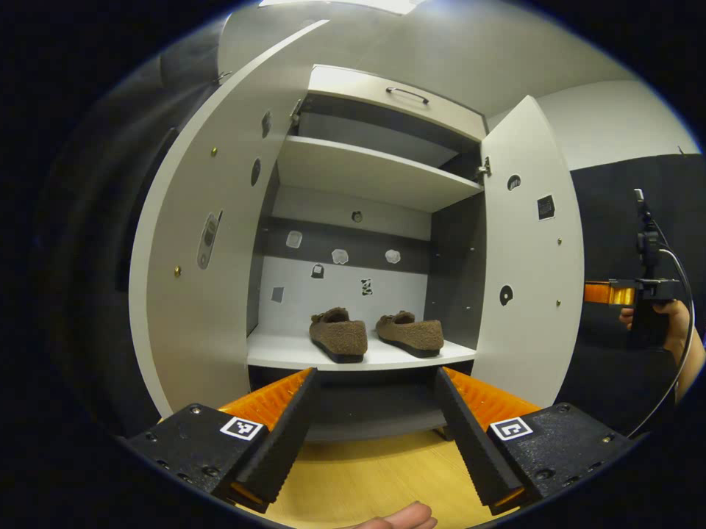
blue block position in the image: No blue block in view.
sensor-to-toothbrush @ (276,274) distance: Not in view.
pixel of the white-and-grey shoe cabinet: (379,166)
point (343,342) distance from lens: 0.356 m.
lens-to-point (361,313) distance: 0.648 m.
